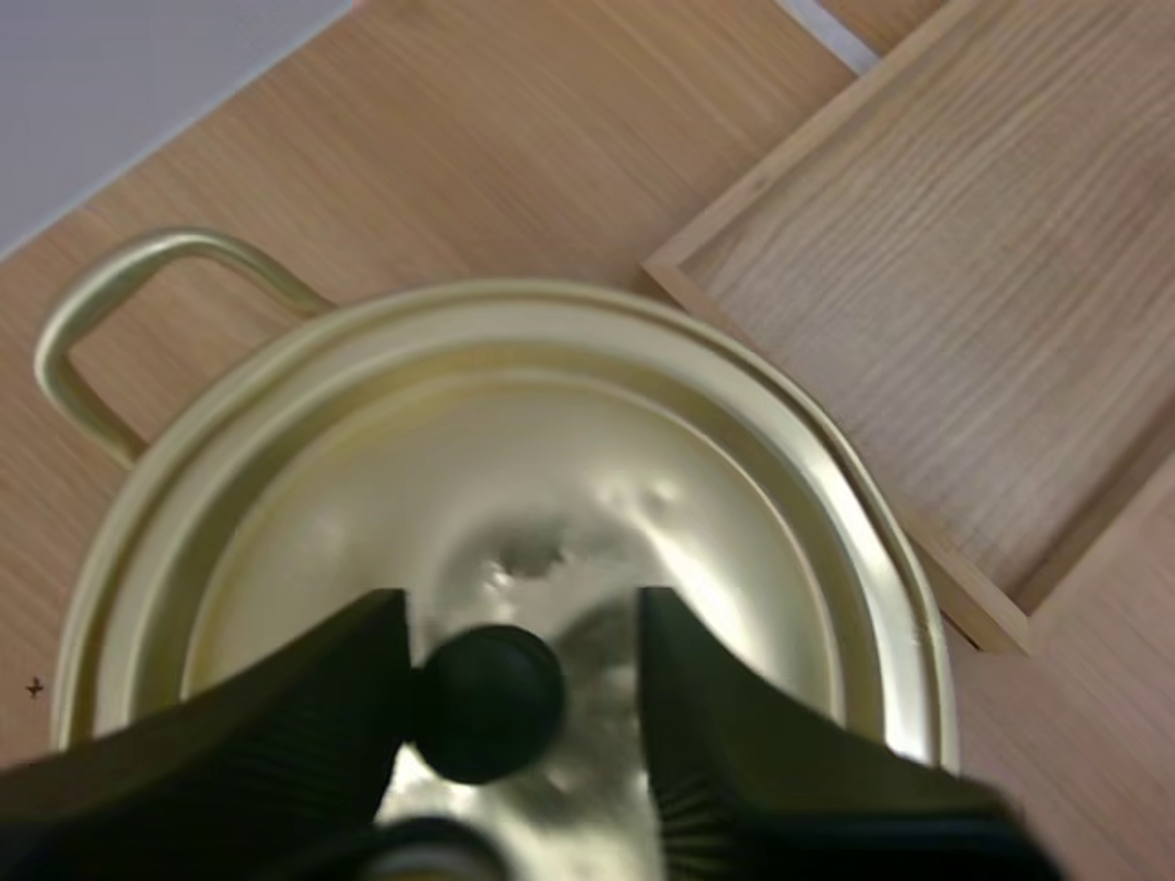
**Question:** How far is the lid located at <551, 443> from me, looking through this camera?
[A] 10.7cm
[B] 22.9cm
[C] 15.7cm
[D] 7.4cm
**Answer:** [C]

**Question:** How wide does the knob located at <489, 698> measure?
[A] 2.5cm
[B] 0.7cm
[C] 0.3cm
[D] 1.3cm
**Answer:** [A]

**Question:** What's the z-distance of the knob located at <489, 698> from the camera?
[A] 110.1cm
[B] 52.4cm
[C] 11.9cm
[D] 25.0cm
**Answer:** [C]

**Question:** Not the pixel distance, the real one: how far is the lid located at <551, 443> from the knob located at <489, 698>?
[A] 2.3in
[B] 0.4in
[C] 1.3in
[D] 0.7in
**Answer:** [A]

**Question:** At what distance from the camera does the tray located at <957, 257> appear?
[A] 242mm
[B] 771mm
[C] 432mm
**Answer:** [A]

